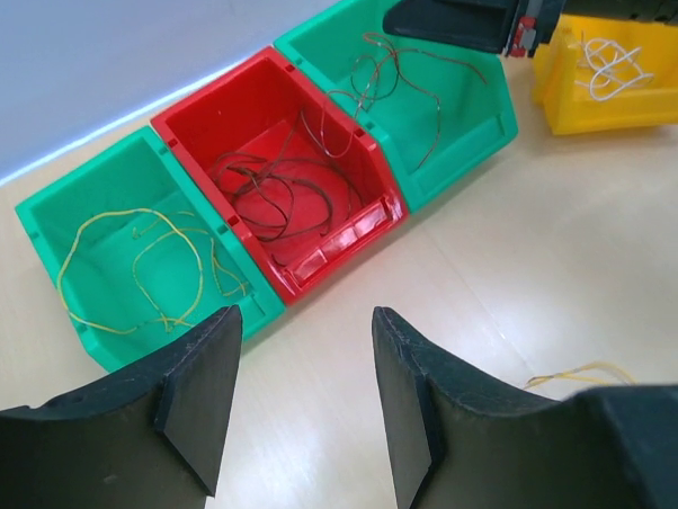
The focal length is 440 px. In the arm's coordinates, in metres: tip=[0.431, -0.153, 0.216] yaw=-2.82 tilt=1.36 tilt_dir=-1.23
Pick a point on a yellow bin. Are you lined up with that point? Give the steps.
Yellow bin: pixel (649, 103)
Going straight down, the gripper lands at: (349, 407)
Offset right in the image: about 0.255 m
Offset up in the image: about 0.221 m
Image right, in the arm's axes = (cos(yaw), sin(yaw)) = (cos(-2.82), sin(-2.82)) = (-0.949, -0.316)
Image up, in the arm's axes = (-sin(yaw), cos(yaw)) = (0.316, -0.949)
Move = offset right * image right + offset up * image up = 0.255 * (-0.949, -0.316) + 0.221 * (0.316, -0.949) = (-0.172, -0.290) m
Target = tip + move = (0.431, -0.153) + (-0.172, -0.290) = (0.259, -0.443) m
Length of the move = sqrt((-0.172)^2 + (-0.290)^2) = 0.337 m
Lined up (within 0.02 m)? 0.337 >= 0.02, so no
